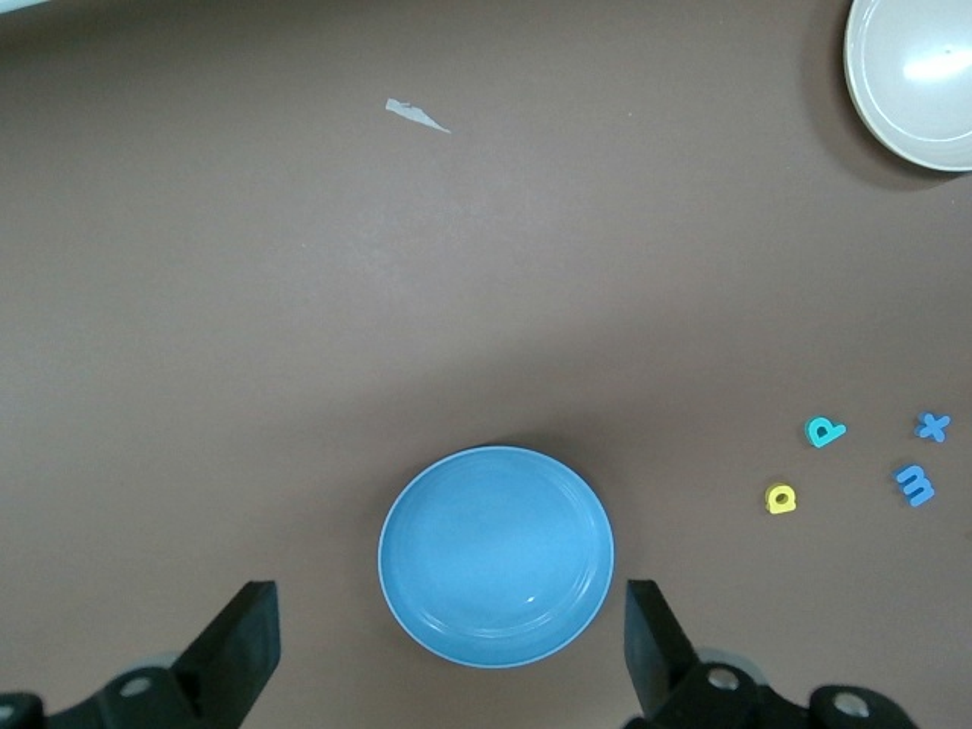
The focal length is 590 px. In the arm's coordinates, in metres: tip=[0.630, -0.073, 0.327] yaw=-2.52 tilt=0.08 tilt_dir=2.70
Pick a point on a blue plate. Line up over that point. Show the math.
Blue plate: at (497, 545)
Going straight down, the gripper lands at: (462, 381)
Offset right in the image: about 0.027 m
Offset up in the image: about -0.144 m
Image right, in the arm's axes = (cos(yaw), sin(yaw)) = (cos(-2.52), sin(-2.52)) = (-0.813, -0.582)
Image up, in the arm's axes = (-sin(yaw), cos(yaw)) = (0.582, -0.813)
Move = offset right * image right + offset up * image up = 0.027 * (-0.813, -0.582) + (-0.144) * (0.582, -0.813) = (-0.106, 0.101) m
Goal = tip + move = (0.630, -0.073) + (-0.106, 0.101) = (0.524, 0.028) m
Distance to move = sqrt((-0.106)^2 + 0.101^2) = 0.146 m
Lined up to begin with (within 0.02 m)? 0.146 >= 0.02, so no
